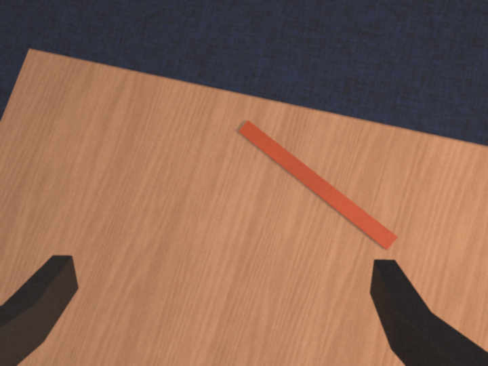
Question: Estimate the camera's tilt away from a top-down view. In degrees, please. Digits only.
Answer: 17

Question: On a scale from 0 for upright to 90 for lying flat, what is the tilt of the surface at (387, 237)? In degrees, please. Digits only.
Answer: 90

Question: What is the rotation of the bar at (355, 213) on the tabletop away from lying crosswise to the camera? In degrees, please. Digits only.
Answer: 41

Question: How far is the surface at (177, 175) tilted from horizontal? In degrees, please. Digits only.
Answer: 0

